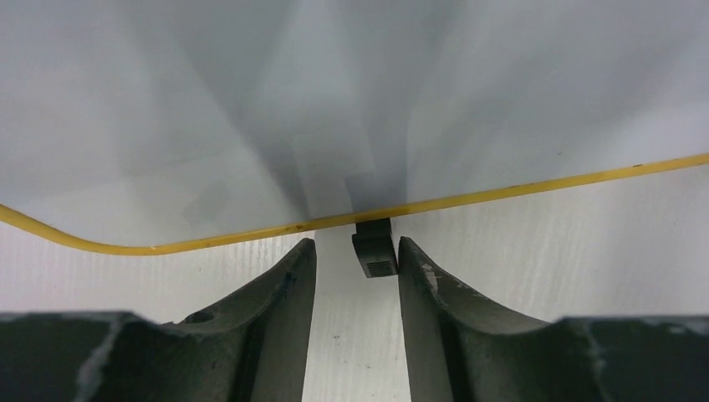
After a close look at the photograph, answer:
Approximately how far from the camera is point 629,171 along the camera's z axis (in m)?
0.15

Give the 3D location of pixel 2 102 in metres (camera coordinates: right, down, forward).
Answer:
(-0.131, -0.036, 0.131)

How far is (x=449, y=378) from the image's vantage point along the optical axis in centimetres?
6.2

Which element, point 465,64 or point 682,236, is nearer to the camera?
point 465,64

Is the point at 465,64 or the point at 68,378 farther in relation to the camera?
the point at 465,64

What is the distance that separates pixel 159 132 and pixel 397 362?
0.458 feet

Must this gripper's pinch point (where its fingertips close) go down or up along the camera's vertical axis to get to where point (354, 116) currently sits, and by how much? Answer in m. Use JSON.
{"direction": "up", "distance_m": 0.050}

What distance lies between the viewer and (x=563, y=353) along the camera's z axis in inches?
1.33

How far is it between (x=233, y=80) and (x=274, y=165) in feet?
0.11

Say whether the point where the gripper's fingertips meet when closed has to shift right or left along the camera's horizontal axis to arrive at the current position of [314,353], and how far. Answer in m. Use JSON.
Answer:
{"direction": "left", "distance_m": 0.019}

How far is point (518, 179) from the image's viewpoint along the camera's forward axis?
0.499 feet

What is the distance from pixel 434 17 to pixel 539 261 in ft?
0.36

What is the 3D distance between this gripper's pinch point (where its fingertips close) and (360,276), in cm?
1.7

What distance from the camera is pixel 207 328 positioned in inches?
2.53

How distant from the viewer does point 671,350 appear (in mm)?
32

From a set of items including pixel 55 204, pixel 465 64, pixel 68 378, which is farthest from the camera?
pixel 55 204

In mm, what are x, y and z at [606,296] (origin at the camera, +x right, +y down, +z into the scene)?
(110, 42, 160)

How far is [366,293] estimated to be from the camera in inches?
6.30

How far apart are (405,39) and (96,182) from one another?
133 millimetres

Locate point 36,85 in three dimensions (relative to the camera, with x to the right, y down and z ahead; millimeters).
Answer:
(-116, -42, 129)

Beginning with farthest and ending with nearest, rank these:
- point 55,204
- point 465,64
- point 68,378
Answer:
point 55,204 > point 465,64 > point 68,378

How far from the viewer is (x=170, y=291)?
16.1 centimetres

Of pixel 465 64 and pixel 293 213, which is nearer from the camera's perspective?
pixel 465 64

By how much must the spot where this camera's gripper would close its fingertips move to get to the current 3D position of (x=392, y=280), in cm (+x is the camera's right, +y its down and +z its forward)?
(1.6, 1.6, 1.0)

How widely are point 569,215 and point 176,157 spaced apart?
164 mm

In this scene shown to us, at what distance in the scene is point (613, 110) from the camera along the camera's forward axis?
0.464 feet

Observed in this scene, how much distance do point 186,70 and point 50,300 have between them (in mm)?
126
